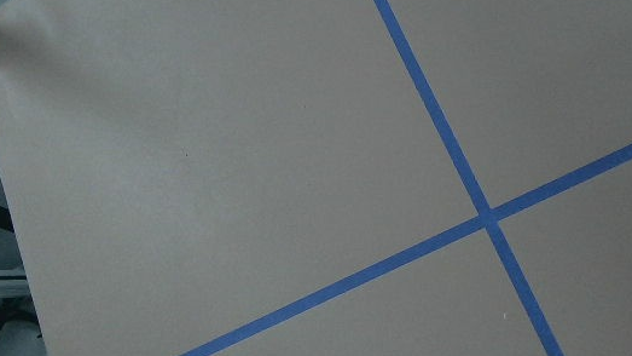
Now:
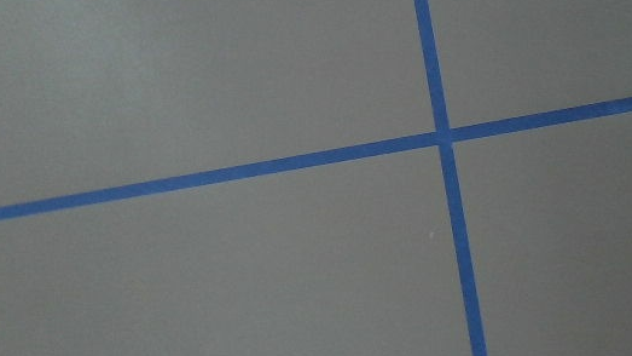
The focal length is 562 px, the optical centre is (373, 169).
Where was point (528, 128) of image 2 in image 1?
[566, 189]
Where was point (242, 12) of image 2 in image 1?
[277, 155]
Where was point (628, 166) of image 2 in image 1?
out of view
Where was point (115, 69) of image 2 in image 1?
[181, 235]
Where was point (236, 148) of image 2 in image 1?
[301, 278]
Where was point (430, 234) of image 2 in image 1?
[502, 314]
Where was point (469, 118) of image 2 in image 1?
[507, 194]
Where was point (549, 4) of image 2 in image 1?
[550, 68]
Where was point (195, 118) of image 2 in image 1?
[259, 260]
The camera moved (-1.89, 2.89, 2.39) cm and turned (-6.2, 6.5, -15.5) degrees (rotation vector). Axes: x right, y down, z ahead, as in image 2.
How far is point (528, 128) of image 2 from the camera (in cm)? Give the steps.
In image 1: (566, 189)
Lens distortion: small
With the camera's turn undone = (566, 189) rotated by (6.2, -6.5, 15.5) degrees = (494, 170)
Shift in y = 170 - 128 = 42 px
Pixels from centre = 170 - 169 = 1 px
Depth = (focal length × move down - pixels from centre × move ahead) / shift = (562 × 2.89 - 1 × 2.39) / 42 = (1624.18 - 2.39) / 42 = 1621.79 / 42 = 38.6 cm
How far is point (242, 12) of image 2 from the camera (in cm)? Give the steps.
In image 1: (277, 155)
Lens distortion: small
With the camera's turn undone = (277, 155) rotated by (6.2, -6.5, 15.5) degrees = (225, 58)
Shift in y = 58 - 12 = 46 px
Pixels from centre = 58 - 169 = -111 px
Depth = (focal length × move down - pixels from centre × move ahead) / shift = (562 × 2.89 - (-111) × 2.39) / 46 = (1624.18 - (-265.29)) / 46 = 1889.47 / 46 = 41.1 cm
